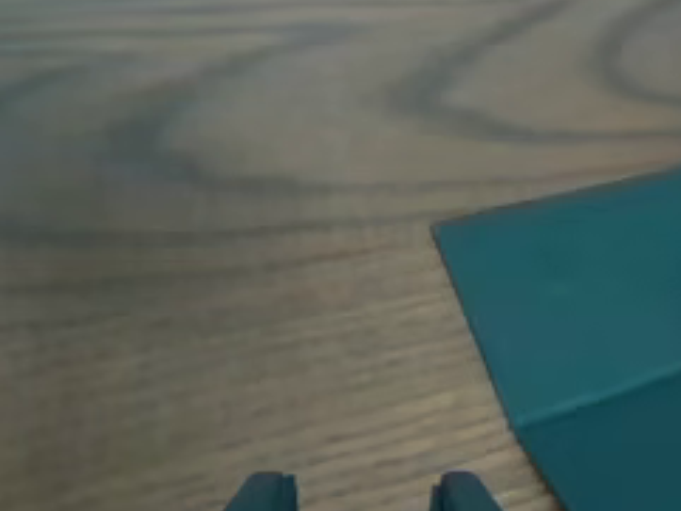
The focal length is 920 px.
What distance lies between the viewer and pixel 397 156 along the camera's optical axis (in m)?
0.348

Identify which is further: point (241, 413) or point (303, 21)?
point (303, 21)

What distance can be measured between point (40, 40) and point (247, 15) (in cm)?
7.9

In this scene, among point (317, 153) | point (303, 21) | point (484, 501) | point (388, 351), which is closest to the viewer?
point (484, 501)

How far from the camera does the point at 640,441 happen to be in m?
0.312

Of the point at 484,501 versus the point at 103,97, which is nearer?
the point at 484,501

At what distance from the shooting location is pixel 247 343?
30.5 centimetres

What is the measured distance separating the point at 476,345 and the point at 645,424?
63mm

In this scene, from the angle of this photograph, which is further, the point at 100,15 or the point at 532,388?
the point at 100,15

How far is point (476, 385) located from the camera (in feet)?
1.043

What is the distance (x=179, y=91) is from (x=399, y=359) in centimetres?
12.7

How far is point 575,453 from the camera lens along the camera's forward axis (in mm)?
308

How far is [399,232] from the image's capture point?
0.335 metres

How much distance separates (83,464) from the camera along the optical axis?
10.93 inches

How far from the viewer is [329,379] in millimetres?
306

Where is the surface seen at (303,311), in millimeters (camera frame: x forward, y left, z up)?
(314, 12, -19)

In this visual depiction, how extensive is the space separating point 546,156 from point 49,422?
0.210 meters

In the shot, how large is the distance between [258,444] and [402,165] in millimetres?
119

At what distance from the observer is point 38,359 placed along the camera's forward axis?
286 millimetres

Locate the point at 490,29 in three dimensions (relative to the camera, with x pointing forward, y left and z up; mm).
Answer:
(387, -64, 97)

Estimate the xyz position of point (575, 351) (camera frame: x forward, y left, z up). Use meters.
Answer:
(0.331, -0.084, -0.034)

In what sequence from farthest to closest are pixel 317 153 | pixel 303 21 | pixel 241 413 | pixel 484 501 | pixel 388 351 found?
pixel 303 21 → pixel 317 153 → pixel 388 351 → pixel 241 413 → pixel 484 501

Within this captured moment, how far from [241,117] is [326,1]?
6.9 cm
